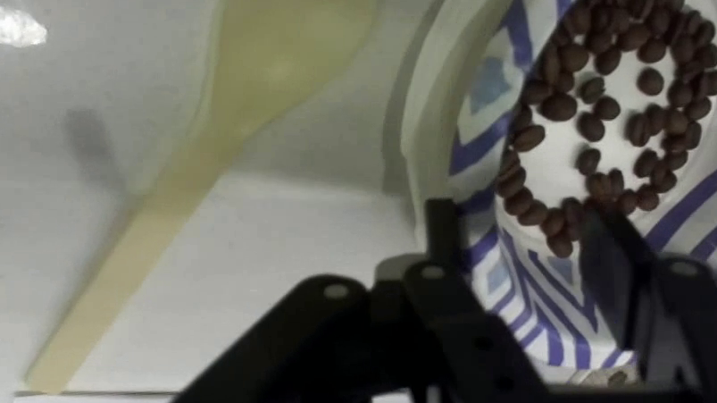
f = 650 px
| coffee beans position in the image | 605,109 |
